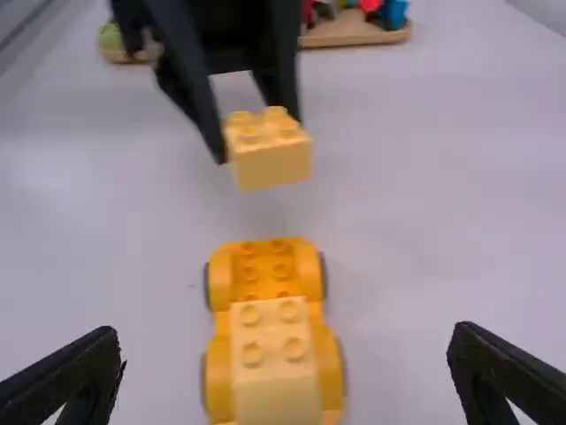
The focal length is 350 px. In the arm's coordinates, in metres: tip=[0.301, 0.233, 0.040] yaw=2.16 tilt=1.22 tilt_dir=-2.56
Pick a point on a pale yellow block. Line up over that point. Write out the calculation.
Pale yellow block: at (276, 381)
Going straight down, the gripper lands at: (286, 394)
Gap right in the image ≈ -0.004 m
Gap up in the image ≈ 0.004 m
Image right, in the arm's axes = (cos(yaw), sin(yaw)) = (cos(2.16), sin(2.16)) = (-0.556, 0.831)
Image up, in the arm's axes = (-sin(yaw), cos(yaw)) = (-0.831, -0.556)
Move = gap right × image right + gap up × image up = -0.004 × (-0.556, 0.831) + 0.004 × (-0.831, -0.556) = (-0.001, -0.006) m
Target = tip + move = (0.301, 0.233) + (-0.001, -0.006) = (0.300, 0.227) m
Distance to move = √((-0.001)² + (-0.006)²) = 0.006 m
Lined up before moving (within 0.02 m)? 0.006 < 0.02, so yes
